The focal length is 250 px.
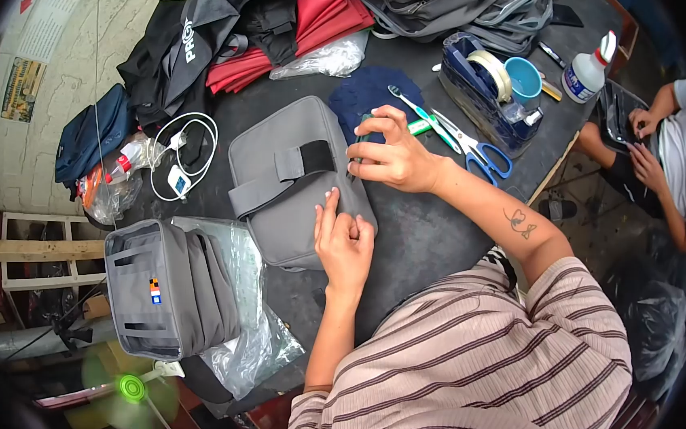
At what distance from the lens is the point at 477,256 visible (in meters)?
0.381

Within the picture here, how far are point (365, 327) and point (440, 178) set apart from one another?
1.007ft

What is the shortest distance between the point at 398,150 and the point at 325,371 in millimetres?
332

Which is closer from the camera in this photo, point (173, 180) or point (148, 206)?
point (173, 180)

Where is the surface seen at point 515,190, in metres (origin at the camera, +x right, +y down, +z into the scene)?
(0.304, -0.041, 0.360)

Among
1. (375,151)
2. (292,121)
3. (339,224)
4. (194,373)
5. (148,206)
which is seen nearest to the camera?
(375,151)

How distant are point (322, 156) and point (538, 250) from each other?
331 millimetres

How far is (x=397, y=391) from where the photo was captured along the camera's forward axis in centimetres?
19.2

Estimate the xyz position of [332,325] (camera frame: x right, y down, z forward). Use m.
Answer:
(-0.014, 0.160, 0.335)

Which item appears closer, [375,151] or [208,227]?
[375,151]

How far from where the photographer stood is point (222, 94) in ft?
1.865

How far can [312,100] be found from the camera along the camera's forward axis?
0.385 m

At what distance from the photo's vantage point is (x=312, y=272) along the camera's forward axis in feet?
1.540

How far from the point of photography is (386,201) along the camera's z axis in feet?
1.430

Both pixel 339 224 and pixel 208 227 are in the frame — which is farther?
pixel 208 227

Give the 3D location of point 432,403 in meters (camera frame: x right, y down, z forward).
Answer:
(0.077, 0.160, 0.156)

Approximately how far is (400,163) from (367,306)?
0.292m

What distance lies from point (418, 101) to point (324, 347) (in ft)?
1.470

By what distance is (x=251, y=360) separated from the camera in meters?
0.475

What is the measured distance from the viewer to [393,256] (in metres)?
0.430

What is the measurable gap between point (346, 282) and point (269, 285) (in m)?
0.245

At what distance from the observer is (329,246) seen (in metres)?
0.306

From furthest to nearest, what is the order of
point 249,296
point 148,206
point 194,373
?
point 148,206 > point 194,373 > point 249,296
